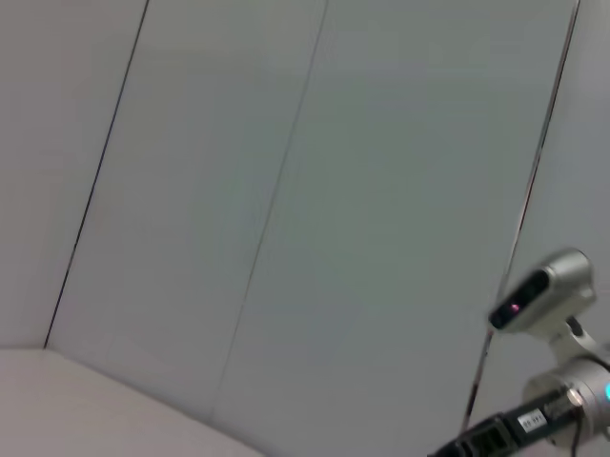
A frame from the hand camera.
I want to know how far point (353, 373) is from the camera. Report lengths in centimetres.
82.6

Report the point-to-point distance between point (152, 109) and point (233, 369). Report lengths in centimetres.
49.5

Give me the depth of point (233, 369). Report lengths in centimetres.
91.2

